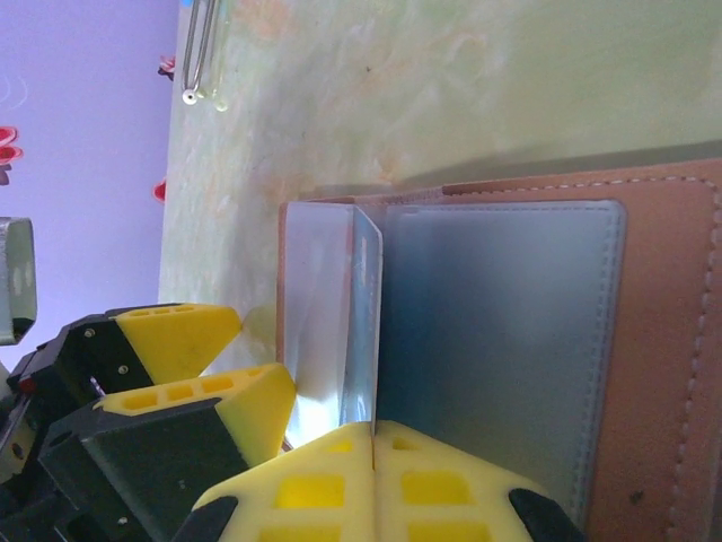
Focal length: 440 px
> How far off is the spot at (254, 209) from whoever took this picture? No need to be exact. Tell me briefly.
That's 25 centimeters.
> Checking: how far is the spot at (51, 442) from my camera right now? No need to be exact. Tell me briefly.
Maybe 12 centimeters.
> How far does the spot at (402, 64) lie from the point of view of this shot? No need to be exact. Tell me briefly.
It's about 13 centimeters away.
> What's the range from the camera to the spot at (137, 413)? No need to be exact. Tell me briefly.
About 13 centimeters.
> Which of the two, the spot at (512, 54) or the spot at (687, 164), is further from the camera? Tell me briefly.
The spot at (512, 54), I'd say.
> Find the depth of the spot at (405, 401). No need to be exact. Tell me briefly.
I'd estimate 11 centimeters.
